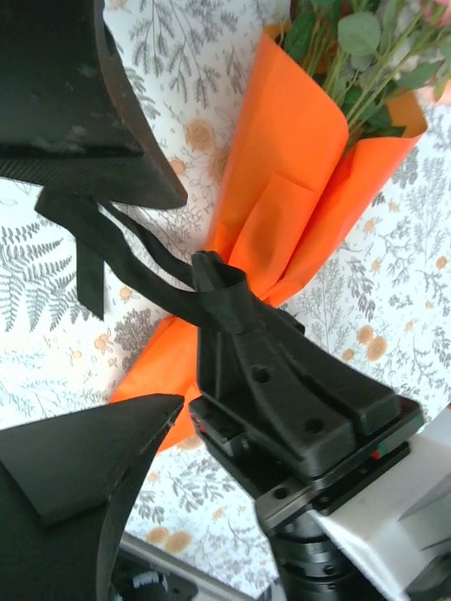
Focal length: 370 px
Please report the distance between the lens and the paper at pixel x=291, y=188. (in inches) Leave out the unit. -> 11.6
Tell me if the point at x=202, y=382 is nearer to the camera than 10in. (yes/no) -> yes
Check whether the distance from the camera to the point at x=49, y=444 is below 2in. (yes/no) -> no
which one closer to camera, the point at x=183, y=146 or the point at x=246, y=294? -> point at x=246, y=294
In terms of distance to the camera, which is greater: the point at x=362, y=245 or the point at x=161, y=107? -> point at x=362, y=245
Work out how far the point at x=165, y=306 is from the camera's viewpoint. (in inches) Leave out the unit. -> 7.2
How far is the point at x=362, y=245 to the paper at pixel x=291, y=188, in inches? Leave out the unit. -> 8.9
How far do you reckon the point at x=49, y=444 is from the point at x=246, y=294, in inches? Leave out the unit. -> 4.3
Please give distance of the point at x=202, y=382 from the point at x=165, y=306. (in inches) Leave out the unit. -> 2.1
